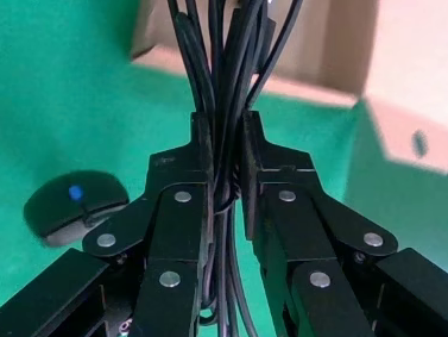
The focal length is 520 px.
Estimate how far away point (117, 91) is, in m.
0.390
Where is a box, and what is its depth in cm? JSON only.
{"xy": [401, 38], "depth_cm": 49.6}
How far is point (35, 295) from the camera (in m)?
0.087
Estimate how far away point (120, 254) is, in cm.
9.9
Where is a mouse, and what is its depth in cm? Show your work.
Position in the image: (79, 199)
Opposite edges: (33, 232), (110, 175)
Apparent size = √((110 − 33)² + (232 − 175)²) = 96 px
True size ≈ 6.8 cm
Distance = focal length × true size ÷ apparent size = 520 × 6.8 ÷ 96 = 36.8 cm
